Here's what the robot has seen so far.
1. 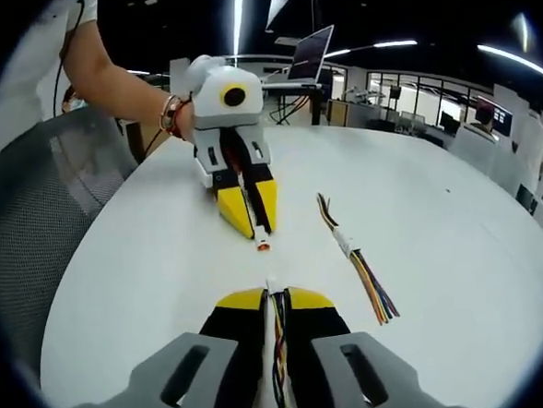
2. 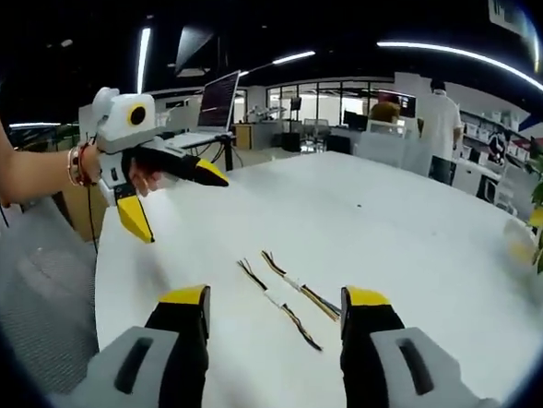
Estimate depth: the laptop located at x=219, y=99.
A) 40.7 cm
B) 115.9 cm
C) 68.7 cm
C
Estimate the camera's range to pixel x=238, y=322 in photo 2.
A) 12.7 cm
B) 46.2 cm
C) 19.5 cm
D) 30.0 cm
C
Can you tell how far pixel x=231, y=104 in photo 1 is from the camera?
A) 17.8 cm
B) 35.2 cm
A
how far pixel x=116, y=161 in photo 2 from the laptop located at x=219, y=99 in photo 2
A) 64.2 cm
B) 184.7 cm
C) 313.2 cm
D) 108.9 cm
A
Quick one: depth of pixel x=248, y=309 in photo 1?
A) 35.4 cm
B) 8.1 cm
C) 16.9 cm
B
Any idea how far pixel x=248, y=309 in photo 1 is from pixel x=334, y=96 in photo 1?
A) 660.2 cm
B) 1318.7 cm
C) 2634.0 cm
A
